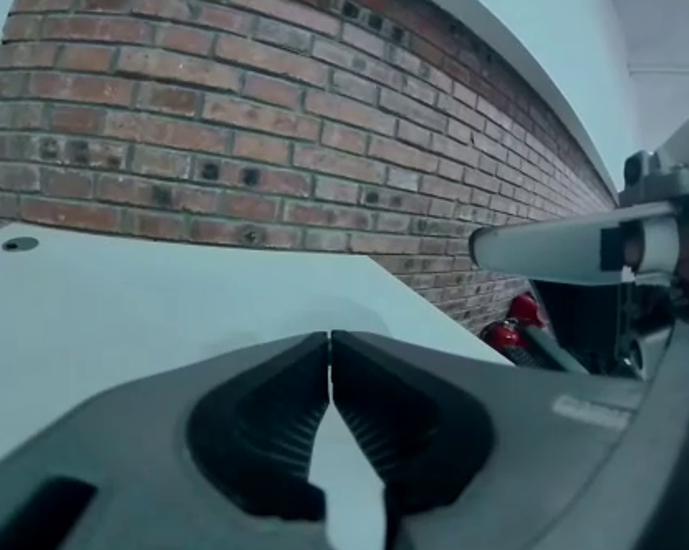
Operator: Depth to the spot at (123, 22), please.
Robot: 18.6 cm
Operator: Nearer to camera: the spot at (456, 260), or the spot at (216, 78)?
Robot: the spot at (216, 78)
Operator: How far away does the spot at (123, 202) sit from the point where this was shot?
Robot: 33.8 cm
Operator: Give me the range from the camera to the spot at (381, 315).
Robot: 39.5 cm
